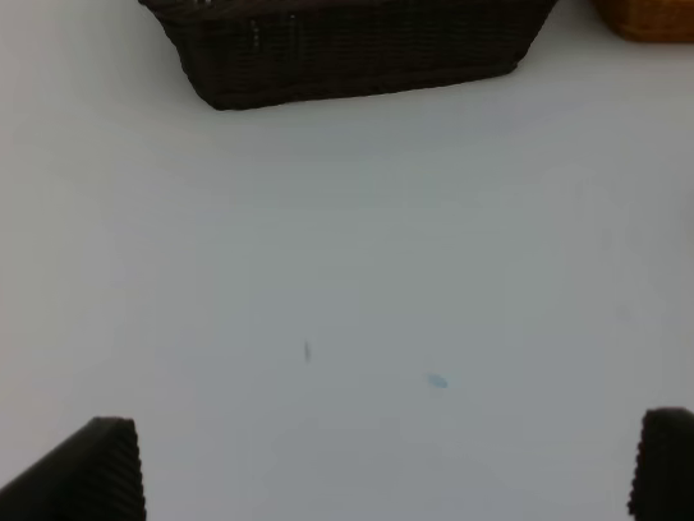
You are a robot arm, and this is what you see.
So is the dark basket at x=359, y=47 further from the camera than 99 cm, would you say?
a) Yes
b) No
b
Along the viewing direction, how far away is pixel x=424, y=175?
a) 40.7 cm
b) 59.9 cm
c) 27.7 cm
a
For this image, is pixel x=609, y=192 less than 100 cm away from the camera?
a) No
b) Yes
b
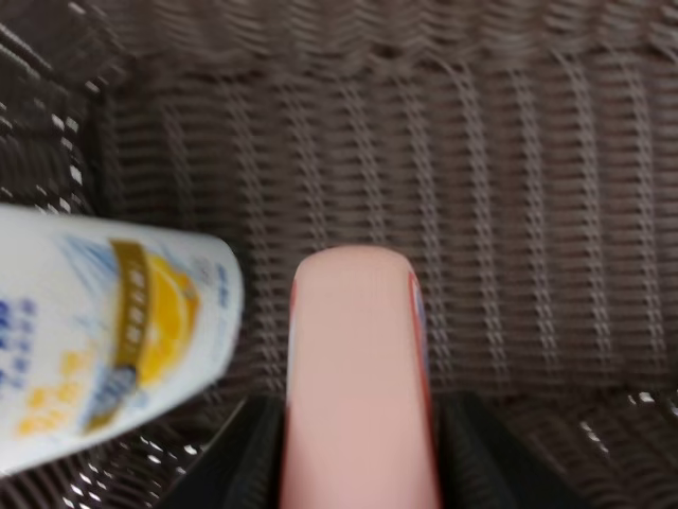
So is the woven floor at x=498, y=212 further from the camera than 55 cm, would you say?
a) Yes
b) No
b
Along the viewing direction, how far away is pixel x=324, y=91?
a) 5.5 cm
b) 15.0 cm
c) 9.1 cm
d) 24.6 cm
d
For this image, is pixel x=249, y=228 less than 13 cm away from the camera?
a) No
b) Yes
a
